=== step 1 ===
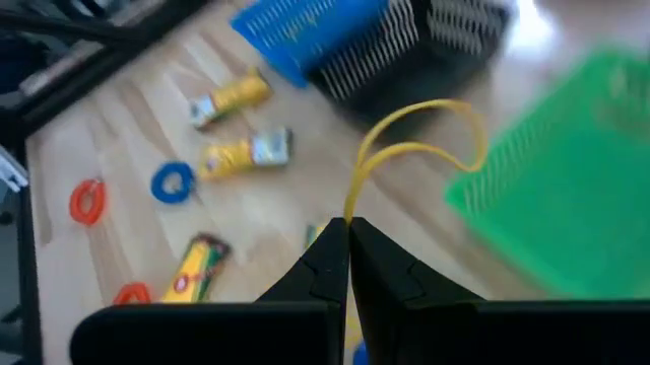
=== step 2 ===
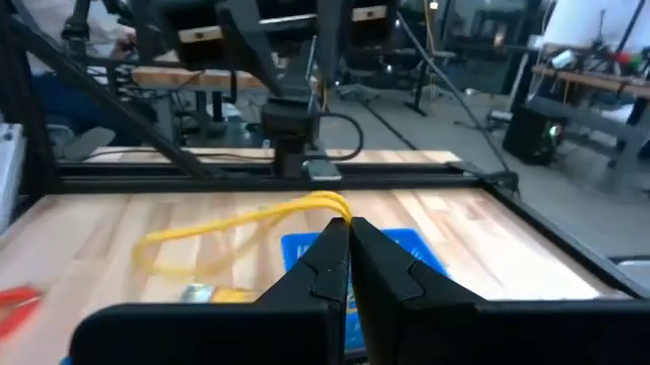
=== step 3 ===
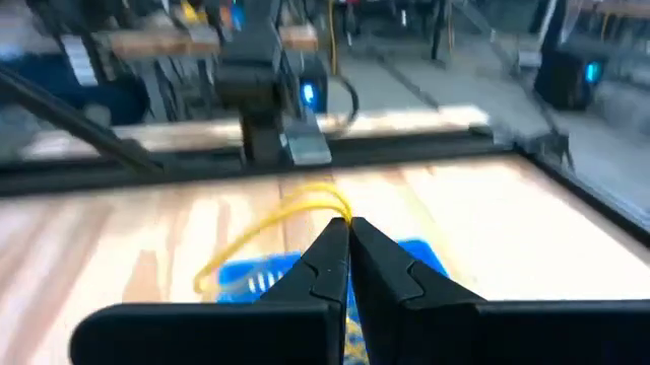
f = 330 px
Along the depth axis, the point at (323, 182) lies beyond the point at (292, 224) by 7.0 cm.
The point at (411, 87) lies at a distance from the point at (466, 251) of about 317.4 cm.
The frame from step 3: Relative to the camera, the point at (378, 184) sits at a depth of 41.5 cm.
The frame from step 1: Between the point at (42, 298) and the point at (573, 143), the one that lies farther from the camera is the point at (42, 298).
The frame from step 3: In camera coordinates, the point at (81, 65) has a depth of 132.9 cm.
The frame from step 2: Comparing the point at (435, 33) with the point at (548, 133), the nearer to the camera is the point at (548, 133).
